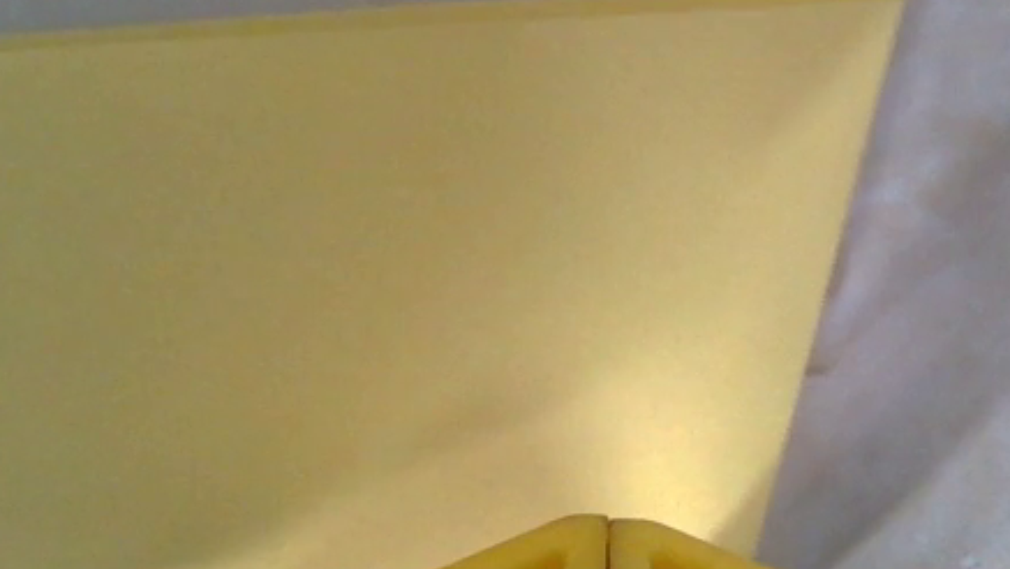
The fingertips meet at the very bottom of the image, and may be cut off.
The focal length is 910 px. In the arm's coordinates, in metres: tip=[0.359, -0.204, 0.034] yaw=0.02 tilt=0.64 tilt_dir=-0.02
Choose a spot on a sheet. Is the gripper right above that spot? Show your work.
Sheet: pixel (387, 318)
Spot straight below the gripper: (513, 463)
Error right in the picture ~ -0.013 m
Error up in the picture ~ 0.025 m
Picture right, in the arm's axes = (cos(yaw), sin(yaw)) = (cos(0.02), sin(0.02)) = (1.000, 0.020)
Picture up, in the arm's axes = (-sin(yaw), cos(yaw)) = (-0.020, 1.000)
Move = error right * picture right + error up * picture up = -0.013 * (1.000, 0.020) + 0.025 * (-0.020, 1.000) = (-0.013, 0.025) m
Goal = tip + move = (0.359, -0.204) + (-0.013, 0.025) = (0.346, -0.179) m
Distance to move = sqrt((-0.013)**2 + 0.025**2) = 0.028 m
Lined up (within 0.02 m)? 0.028 >= 0.02, so no
